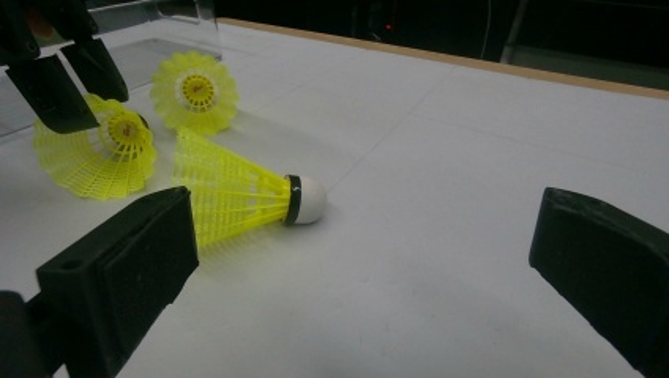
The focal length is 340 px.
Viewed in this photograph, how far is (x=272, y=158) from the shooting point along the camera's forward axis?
247 millimetres

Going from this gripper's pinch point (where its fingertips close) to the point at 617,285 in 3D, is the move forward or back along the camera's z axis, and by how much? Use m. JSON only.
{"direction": "back", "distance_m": 0.044}

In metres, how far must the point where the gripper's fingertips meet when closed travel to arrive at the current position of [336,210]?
0.092

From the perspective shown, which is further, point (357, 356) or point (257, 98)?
point (257, 98)

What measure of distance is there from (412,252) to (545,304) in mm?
63

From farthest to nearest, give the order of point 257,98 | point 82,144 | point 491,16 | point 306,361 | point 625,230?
point 491,16 → point 257,98 → point 82,144 → point 306,361 → point 625,230

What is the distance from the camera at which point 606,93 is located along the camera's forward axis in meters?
0.338

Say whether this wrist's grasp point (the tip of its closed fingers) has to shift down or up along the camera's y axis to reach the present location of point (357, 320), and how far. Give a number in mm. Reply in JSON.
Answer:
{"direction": "down", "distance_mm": 51}

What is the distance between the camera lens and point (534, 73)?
1.254ft

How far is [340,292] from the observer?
0.160 metres

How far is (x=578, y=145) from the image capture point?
264 millimetres

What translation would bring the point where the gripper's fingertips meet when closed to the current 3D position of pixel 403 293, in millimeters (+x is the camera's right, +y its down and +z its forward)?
(23, 43, 48)

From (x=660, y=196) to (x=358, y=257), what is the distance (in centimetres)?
20.1

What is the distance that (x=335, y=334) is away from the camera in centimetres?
14.4

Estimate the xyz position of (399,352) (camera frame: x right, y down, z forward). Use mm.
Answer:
(27, 66, 139)

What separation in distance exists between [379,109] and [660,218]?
20.6 cm

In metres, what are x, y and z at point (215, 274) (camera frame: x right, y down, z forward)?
(-0.058, 0.042, 0.167)

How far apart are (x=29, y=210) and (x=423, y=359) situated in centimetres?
23.4

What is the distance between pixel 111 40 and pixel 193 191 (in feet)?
0.766

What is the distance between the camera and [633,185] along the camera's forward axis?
0.226 m

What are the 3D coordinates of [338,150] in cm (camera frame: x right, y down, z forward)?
(0.3, -2.8, 25.5)

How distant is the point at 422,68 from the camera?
38.9 cm

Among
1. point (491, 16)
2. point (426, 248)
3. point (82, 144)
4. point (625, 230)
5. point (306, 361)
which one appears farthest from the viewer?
point (491, 16)

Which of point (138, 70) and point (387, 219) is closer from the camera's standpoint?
point (387, 219)

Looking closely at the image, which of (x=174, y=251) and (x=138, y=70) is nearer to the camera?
(x=174, y=251)

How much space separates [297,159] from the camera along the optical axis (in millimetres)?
245
